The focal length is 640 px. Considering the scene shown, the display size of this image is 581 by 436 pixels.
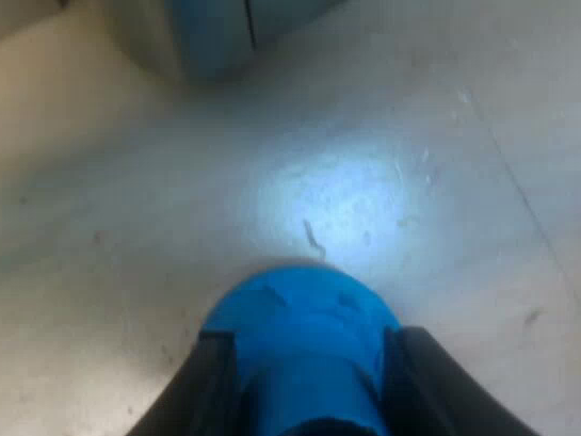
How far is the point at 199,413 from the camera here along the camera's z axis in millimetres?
91

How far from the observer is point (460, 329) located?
16.0 centimetres

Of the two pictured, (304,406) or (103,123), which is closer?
(304,406)

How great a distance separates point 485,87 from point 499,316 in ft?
0.18

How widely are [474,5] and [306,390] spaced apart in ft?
0.34

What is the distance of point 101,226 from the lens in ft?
0.47

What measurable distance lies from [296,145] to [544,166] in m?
0.06

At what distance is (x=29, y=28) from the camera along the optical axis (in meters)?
0.14

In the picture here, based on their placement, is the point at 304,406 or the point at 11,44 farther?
the point at 11,44

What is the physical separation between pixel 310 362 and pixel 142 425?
0.03 meters

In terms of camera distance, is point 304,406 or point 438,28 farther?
point 438,28

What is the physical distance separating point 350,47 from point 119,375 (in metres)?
0.09

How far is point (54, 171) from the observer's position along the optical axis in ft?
0.46

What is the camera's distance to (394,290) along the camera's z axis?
15.6 cm

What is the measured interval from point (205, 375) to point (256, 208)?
0.187 feet

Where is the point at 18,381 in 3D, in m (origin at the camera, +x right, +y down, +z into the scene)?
(-0.061, 0.036, 0.144)

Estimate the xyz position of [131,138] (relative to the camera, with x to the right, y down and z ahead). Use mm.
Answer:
(-35, -18, 143)

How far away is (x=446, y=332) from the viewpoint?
16.0 centimetres

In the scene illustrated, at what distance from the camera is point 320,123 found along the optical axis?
0.491 ft

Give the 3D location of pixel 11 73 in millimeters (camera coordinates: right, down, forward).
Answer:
(-59, -31, 138)

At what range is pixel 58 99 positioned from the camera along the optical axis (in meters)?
0.14
